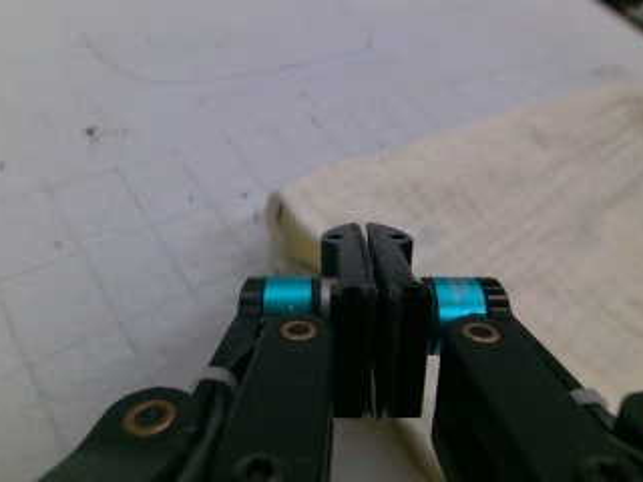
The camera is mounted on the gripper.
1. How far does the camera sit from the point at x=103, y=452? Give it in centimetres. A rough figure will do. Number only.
5
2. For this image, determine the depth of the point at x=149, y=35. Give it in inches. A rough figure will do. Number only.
7
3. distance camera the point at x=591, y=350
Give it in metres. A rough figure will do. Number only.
0.15
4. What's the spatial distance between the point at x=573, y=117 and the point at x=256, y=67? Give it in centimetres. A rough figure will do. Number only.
18
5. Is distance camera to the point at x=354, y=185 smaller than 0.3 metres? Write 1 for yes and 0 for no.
1
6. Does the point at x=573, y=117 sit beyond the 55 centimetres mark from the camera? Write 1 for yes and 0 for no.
0
